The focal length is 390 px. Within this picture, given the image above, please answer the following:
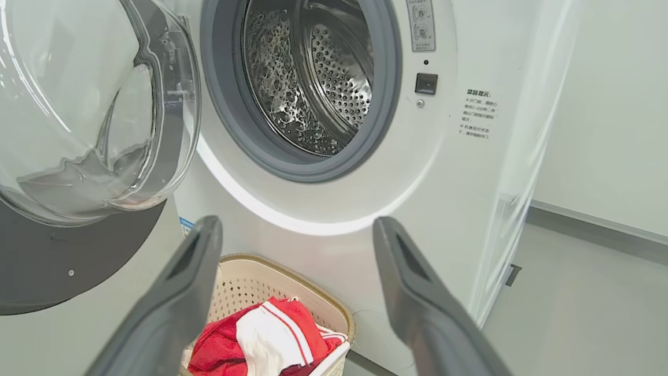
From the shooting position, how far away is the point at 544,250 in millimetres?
940

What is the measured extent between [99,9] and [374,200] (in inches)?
14.17

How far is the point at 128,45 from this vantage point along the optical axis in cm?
37.0

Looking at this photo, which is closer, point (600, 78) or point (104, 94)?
point (104, 94)

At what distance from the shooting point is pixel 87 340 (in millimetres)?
623

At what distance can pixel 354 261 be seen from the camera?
0.535m

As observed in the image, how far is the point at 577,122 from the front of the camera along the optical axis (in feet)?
2.873

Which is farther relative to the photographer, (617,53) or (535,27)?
(617,53)

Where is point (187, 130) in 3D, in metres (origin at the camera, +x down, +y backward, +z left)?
(-0.072, -0.470, 0.183)

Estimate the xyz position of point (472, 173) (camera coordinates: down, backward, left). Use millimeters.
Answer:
(-13, -413, -137)

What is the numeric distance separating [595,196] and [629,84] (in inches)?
9.21

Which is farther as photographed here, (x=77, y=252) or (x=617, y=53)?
(x=617, y=53)

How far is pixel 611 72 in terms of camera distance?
0.819 m

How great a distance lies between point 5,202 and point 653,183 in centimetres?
106.0

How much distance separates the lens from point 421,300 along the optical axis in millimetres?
81

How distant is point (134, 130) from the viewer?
382 millimetres

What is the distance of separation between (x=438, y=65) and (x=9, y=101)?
1.271 ft

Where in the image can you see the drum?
(314, 67)
